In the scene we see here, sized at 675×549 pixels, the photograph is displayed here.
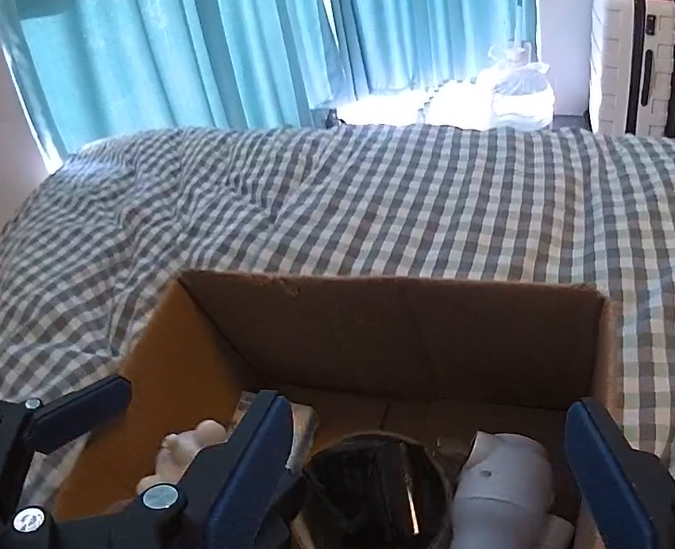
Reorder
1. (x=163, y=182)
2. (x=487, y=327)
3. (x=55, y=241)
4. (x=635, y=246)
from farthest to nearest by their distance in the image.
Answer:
(x=163, y=182) → (x=55, y=241) → (x=635, y=246) → (x=487, y=327)

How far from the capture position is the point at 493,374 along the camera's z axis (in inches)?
9.01

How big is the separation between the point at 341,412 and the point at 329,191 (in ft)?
0.737

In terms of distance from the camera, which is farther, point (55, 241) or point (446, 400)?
point (55, 241)

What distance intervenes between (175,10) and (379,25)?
1177 mm

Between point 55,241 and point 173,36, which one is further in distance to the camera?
point 173,36

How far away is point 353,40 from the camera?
209.2 cm

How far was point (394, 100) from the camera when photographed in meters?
2.176

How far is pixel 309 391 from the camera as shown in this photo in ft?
0.994

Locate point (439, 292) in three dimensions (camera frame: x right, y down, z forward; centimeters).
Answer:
(4.2, 0.8, 19.9)

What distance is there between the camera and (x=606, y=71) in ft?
4.656

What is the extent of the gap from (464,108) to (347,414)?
155.5 centimetres

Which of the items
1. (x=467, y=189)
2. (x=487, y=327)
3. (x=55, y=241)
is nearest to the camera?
(x=487, y=327)

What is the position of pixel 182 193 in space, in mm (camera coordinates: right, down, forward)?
(-185, -93, 554)

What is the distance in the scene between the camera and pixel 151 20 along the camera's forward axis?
1.074 meters

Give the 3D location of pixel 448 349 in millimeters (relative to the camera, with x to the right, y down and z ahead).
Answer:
(52, 35, 225)

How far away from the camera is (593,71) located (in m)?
1.591

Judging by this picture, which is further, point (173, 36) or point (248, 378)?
point (173, 36)

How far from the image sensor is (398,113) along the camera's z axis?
2.049 meters

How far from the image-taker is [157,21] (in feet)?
3.611

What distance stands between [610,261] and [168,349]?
0.290 metres

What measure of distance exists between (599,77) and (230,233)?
5.153ft

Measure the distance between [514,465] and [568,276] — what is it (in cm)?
17.3
